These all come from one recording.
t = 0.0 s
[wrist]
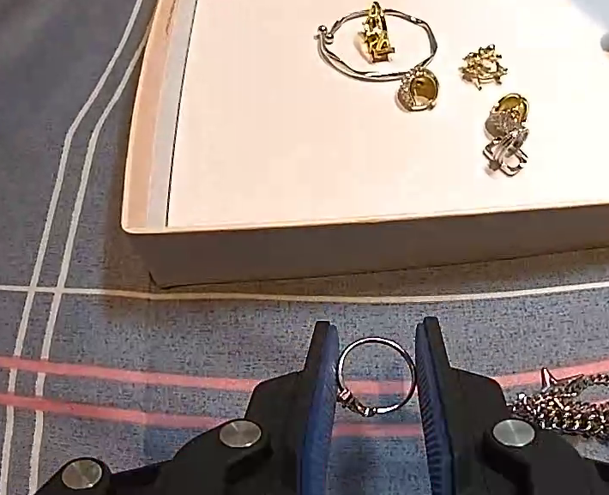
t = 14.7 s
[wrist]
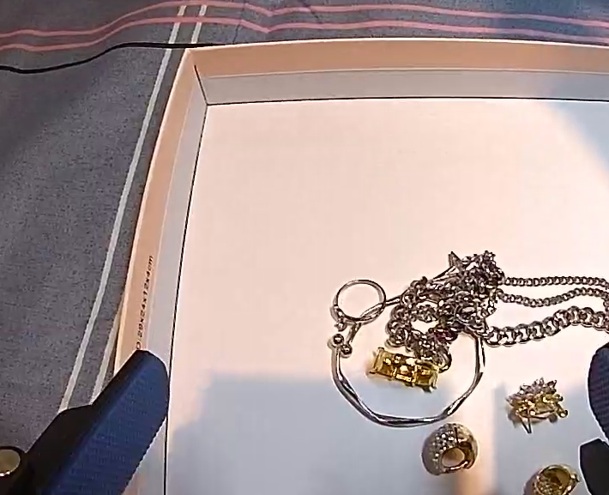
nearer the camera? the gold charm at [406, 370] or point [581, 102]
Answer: Between the gold charm at [406, 370] and point [581, 102], the one that comes first in depth is the gold charm at [406, 370].
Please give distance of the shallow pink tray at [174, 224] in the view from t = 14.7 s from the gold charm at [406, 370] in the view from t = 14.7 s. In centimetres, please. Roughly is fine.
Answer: Straight-line distance, the shallow pink tray at [174, 224] in the view from t = 14.7 s to the gold charm at [406, 370] in the view from t = 14.7 s: 11 cm.
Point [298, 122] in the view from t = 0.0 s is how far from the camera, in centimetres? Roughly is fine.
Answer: Point [298, 122] in the view from t = 0.0 s has a depth from the camera of 21 cm.
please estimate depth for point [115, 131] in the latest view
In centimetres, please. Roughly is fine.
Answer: Point [115, 131] in the latest view is at a depth of 26 cm.
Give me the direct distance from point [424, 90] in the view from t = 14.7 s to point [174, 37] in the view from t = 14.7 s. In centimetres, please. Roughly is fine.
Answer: Going straight from point [424, 90] in the view from t = 14.7 s to point [174, 37] in the view from t = 14.7 s covers 14 cm.
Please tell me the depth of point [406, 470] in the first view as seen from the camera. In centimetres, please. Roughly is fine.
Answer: The distance between the lens and point [406, 470] in the first view is 15 cm.
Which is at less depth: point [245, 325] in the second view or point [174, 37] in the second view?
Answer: Of point [245, 325] in the second view and point [174, 37] in the second view, the camera is closer to point [245, 325] in the second view.
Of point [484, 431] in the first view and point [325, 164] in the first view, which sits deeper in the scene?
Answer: Between point [484, 431] in the first view and point [325, 164] in the first view, the one lying at greater depth is point [325, 164] in the first view.
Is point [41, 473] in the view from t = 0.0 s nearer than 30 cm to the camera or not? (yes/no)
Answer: yes
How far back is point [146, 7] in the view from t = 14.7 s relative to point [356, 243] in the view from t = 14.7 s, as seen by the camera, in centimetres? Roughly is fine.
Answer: Behind point [356, 243] in the view from t = 14.7 s, at a greater camera distance, sits point [146, 7] in the view from t = 14.7 s, by 8 cm.
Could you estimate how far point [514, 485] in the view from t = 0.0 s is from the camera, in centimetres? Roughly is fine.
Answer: The estimated depth of point [514, 485] in the view from t = 0.0 s from the camera is 7 cm.
